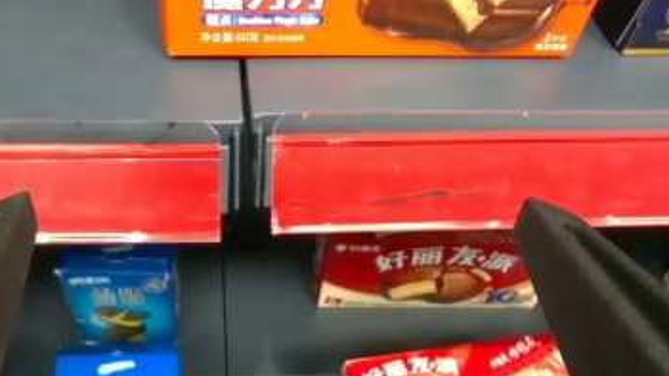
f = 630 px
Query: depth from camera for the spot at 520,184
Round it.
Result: Maybe 26 centimeters.
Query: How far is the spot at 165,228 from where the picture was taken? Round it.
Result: It's 25 centimeters away.
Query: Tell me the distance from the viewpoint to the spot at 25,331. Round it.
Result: 58 centimeters, roughly.
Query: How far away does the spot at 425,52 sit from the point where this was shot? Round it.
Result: It's 28 centimeters away.
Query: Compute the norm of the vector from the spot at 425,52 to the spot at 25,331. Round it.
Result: Best guess: 50 centimeters.
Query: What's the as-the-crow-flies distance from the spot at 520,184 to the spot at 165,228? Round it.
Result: Roughly 14 centimeters.
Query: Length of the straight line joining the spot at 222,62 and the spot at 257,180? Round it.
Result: Estimated: 6 centimeters.
